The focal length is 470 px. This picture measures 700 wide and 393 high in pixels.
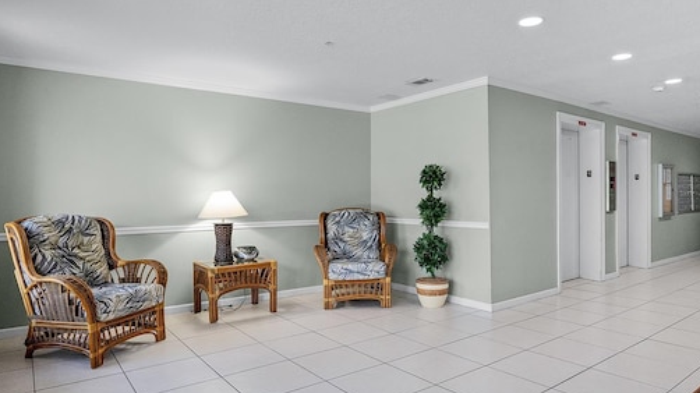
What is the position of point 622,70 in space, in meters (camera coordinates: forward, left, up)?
(4.57, -2.69, 1.24)

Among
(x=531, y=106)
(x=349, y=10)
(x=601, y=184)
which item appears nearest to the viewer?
(x=349, y=10)

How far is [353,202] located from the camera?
646 cm

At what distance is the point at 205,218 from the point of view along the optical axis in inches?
193

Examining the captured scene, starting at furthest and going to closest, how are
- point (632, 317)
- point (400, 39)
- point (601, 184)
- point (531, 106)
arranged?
point (601, 184) > point (531, 106) > point (632, 317) > point (400, 39)

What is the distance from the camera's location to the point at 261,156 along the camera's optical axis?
569 cm

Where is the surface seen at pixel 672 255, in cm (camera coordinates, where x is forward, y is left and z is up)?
(817, -575, -105)

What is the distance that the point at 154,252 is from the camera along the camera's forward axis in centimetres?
496

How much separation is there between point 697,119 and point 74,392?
28.9 feet

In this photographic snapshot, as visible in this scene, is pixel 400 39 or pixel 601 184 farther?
pixel 601 184

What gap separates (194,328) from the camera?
4446 mm

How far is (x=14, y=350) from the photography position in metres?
3.87

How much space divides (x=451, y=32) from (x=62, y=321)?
3.57m

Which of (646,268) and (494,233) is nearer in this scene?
(494,233)

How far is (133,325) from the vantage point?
3.84 metres

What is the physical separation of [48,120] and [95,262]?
1437 mm

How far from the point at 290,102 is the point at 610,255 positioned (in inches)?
196

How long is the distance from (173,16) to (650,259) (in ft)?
25.4

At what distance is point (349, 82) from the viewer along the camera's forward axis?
519cm

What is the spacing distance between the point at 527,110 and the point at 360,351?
3.37m

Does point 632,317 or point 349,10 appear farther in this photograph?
point 632,317

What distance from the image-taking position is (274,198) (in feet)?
19.0

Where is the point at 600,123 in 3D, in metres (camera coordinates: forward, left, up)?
(6.42, -3.46, 1.01)
